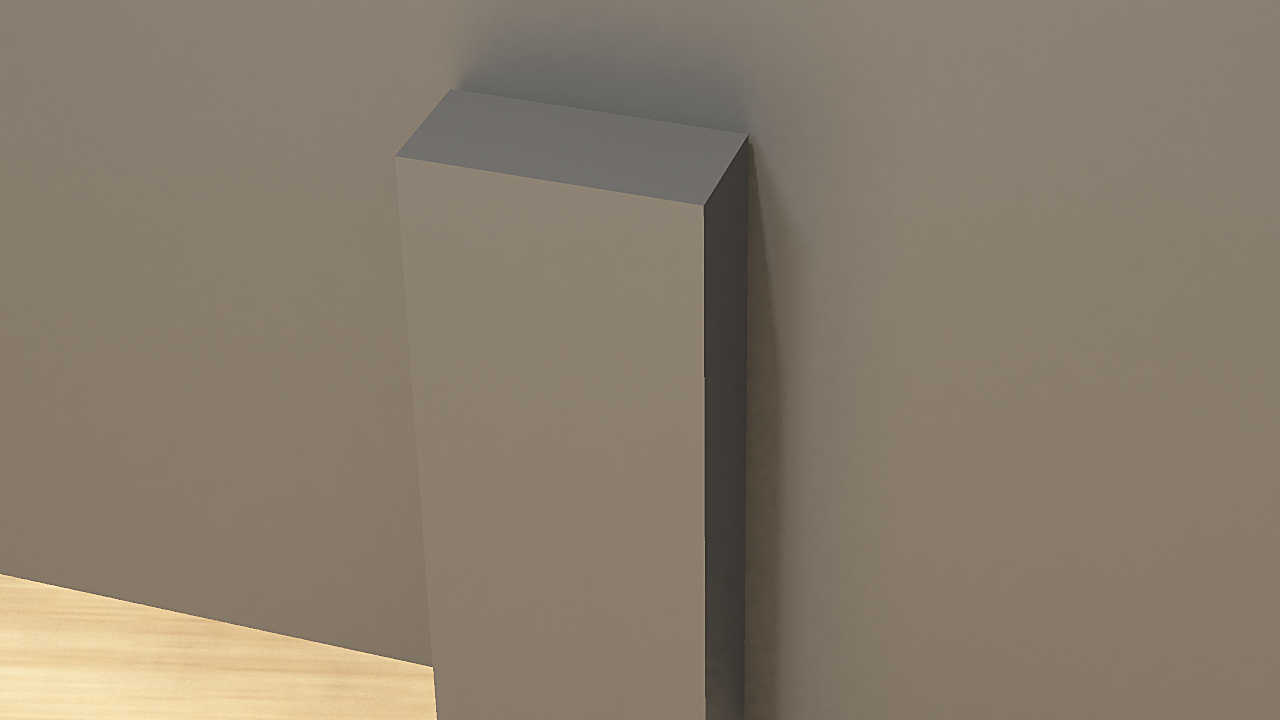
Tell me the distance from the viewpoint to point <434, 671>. 533 millimetres
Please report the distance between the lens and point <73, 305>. 549 millimetres
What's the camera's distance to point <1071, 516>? 497 millimetres
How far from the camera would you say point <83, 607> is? 815 millimetres
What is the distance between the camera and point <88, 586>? 591 millimetres
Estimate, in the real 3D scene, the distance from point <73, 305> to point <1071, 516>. 201 millimetres
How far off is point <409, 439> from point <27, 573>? 108 millimetres
